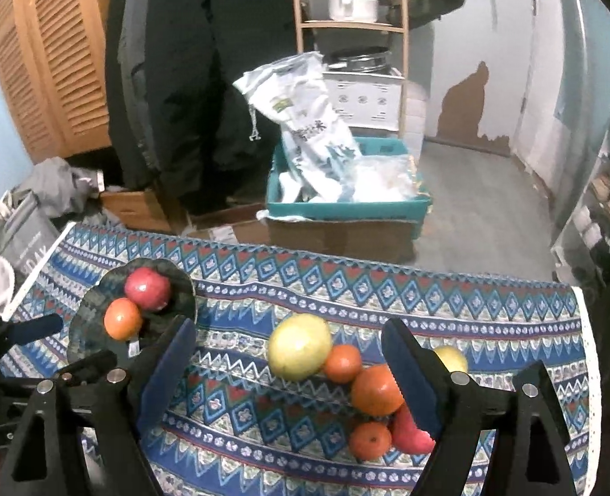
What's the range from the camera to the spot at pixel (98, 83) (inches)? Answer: Roughly 20.7 in from the viewpoint.
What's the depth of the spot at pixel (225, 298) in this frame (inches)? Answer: I'd say 15.1 in.
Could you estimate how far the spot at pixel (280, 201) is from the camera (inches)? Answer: 24.6 in, roughly.
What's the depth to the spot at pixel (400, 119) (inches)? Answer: 26.9 in, roughly.
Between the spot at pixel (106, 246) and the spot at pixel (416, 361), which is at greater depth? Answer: The spot at pixel (106, 246) sits farther back.
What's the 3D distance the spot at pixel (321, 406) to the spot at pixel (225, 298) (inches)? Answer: My estimate is 8.0 in.
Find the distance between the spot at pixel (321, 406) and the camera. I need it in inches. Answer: 11.1 in.
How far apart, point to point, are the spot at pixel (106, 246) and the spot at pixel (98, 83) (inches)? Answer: The distance is about 20.6 in.
